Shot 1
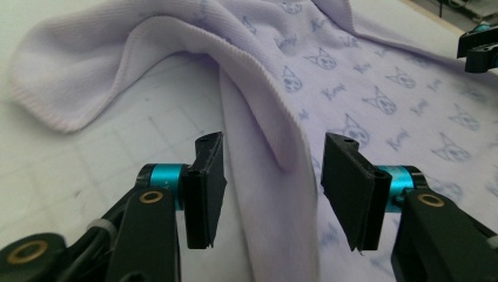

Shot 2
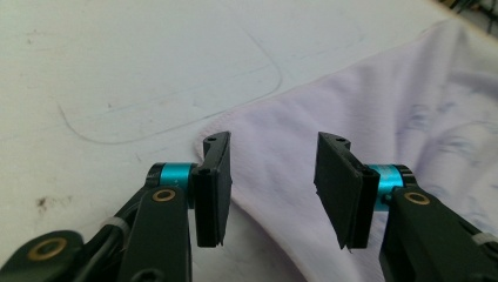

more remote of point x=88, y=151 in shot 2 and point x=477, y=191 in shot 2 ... point x=477, y=191 in shot 2
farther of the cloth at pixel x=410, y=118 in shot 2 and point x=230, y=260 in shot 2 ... the cloth at pixel x=410, y=118 in shot 2
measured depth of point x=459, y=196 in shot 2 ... 164 mm
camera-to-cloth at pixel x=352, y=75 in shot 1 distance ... 222 mm
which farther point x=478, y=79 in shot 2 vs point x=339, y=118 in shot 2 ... point x=478, y=79 in shot 2
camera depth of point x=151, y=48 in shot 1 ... 163 mm
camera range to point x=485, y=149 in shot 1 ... 200 mm
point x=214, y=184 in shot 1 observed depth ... 77 mm
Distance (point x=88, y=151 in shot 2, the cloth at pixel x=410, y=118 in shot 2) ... 210 mm
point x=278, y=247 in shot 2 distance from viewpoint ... 120 mm
